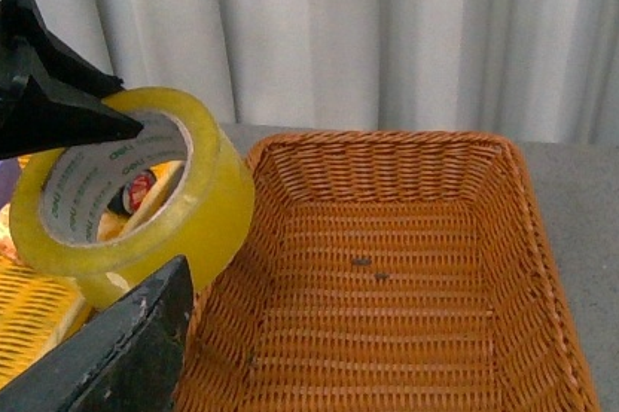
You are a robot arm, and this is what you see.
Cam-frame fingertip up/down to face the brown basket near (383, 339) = down
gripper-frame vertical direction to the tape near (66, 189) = down
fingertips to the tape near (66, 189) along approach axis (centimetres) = 18.1
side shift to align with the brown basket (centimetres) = 0.4 left
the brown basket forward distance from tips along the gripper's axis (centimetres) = 21.9
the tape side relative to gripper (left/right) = left
